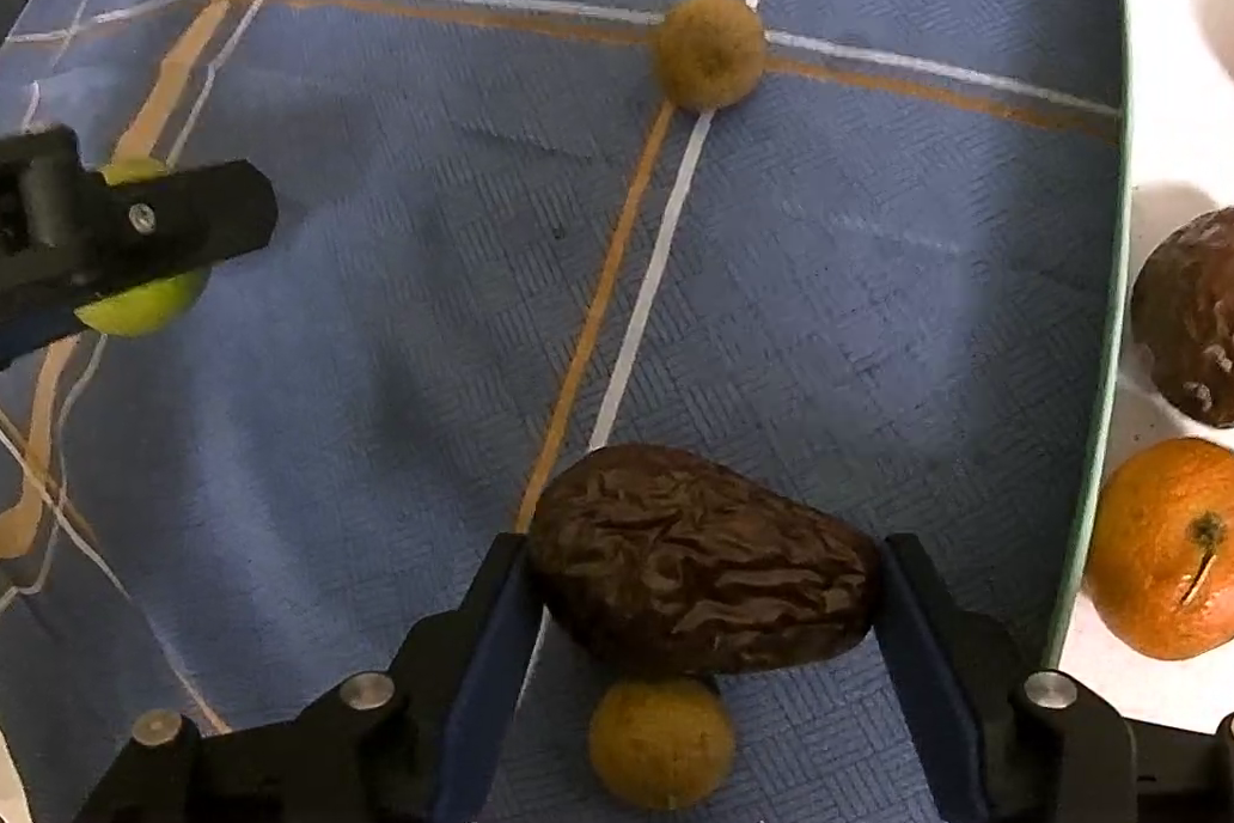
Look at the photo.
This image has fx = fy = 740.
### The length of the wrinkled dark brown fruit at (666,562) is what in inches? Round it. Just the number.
2

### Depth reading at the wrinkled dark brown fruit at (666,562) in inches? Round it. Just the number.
4

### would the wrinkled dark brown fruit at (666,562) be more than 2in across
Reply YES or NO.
NO.

